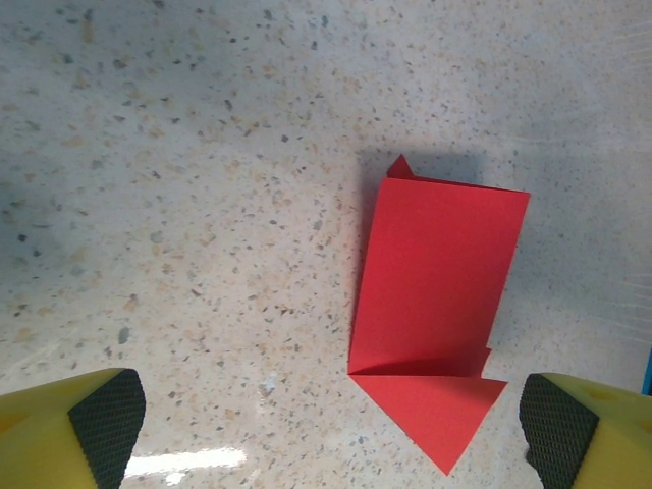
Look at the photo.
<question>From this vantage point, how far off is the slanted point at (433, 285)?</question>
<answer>Approximately 7.8 inches.</answer>
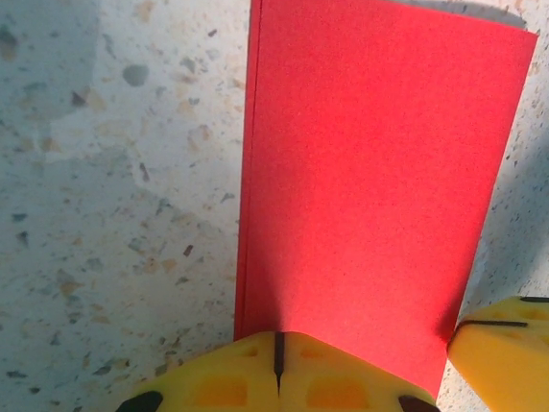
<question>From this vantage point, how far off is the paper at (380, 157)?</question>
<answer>Approximately 3.6 inches.</answer>
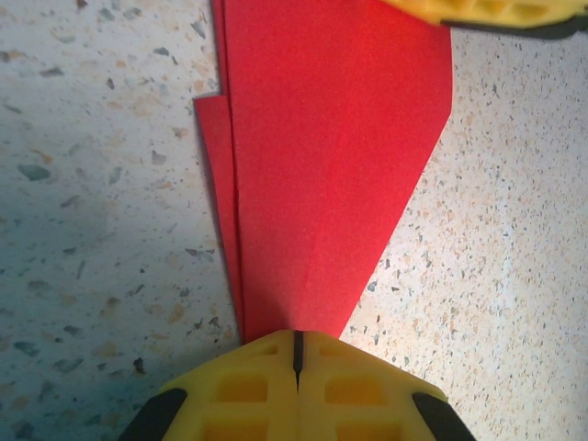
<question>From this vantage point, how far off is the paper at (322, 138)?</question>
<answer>Approximately 3.8 inches.</answer>
